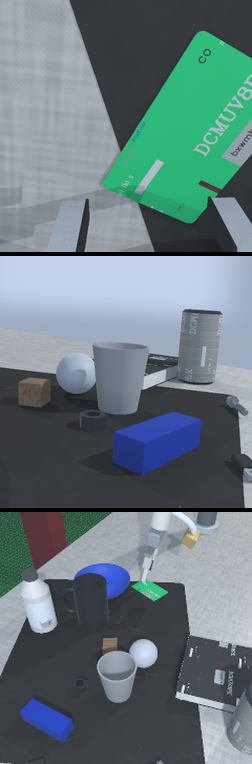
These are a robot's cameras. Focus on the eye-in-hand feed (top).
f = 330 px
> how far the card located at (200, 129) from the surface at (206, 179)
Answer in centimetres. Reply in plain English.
The straight-line distance between the card located at (200, 129) and the surface at (206, 179) is 2.8 centimetres.
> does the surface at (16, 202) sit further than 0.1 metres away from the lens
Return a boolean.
True
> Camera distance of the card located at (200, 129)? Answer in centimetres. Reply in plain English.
In camera coordinates, the card located at (200, 129) has a depth of 14.8 centimetres.
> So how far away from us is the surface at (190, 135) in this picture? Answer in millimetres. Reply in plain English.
The surface at (190, 135) has a depth from the camera of 149 millimetres.
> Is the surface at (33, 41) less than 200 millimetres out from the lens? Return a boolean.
True
